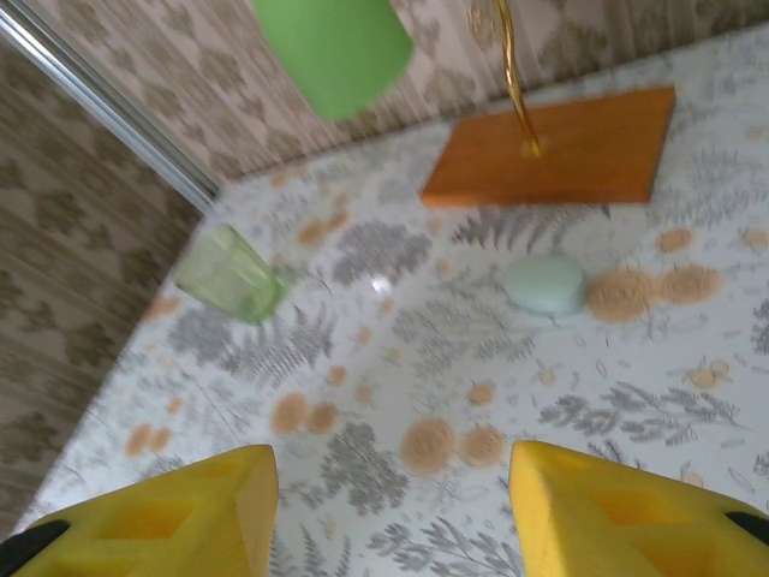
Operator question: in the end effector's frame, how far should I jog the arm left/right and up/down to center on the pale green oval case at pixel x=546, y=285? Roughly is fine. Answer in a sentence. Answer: The alignment correction needed for the pale green oval case at pixel x=546, y=285 in the end effector's frame is 4in to the right and 3in down.
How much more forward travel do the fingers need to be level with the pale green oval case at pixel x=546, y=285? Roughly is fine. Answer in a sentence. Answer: Depth-wise, along the approach, the pale green oval case lies in front of the fingers by 9in.
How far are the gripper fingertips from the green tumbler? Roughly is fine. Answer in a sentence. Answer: Measured from the fingertips, the green tumbler is 16in away.
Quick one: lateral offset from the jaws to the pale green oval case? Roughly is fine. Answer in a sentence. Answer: The left/right gap between the gripper fingers and the pale green oval case measures 4in to the right.
